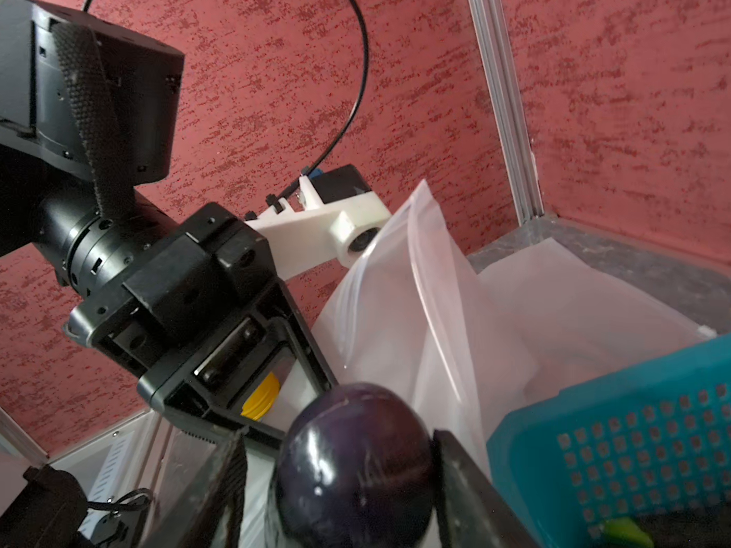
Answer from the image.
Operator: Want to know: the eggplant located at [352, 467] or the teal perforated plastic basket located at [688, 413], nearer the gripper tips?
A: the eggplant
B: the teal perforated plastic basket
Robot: A
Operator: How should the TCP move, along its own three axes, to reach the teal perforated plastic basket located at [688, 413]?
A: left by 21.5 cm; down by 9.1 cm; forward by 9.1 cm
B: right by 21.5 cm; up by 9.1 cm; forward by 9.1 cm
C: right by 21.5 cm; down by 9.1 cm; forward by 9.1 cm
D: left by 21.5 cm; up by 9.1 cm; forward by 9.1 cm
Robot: C
